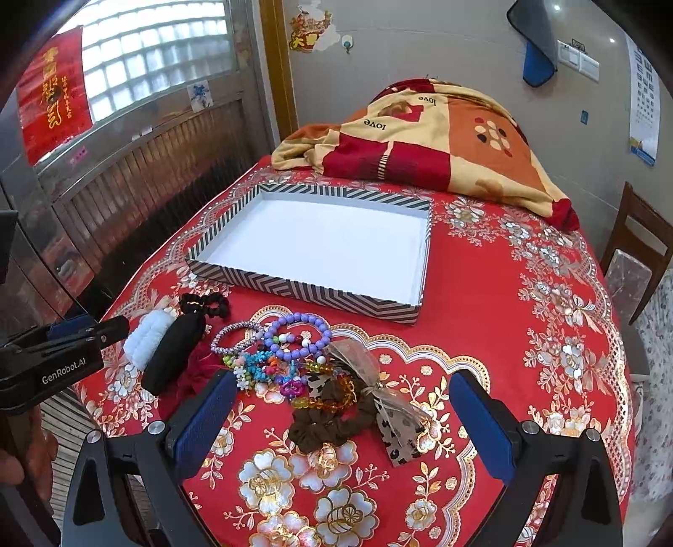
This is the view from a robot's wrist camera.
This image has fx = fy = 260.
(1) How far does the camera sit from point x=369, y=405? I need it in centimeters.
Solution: Approx. 20.6 cm.
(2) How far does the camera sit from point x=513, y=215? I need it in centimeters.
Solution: Approx. 42.3 cm.
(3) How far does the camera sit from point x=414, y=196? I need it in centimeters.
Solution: Approx. 46.2 cm.
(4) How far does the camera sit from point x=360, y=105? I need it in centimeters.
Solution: Approx. 70.8 cm.
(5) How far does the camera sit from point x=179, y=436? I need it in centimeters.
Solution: Approx. 6.2 cm.
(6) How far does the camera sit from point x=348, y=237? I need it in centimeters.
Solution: Approx. 38.3 cm.
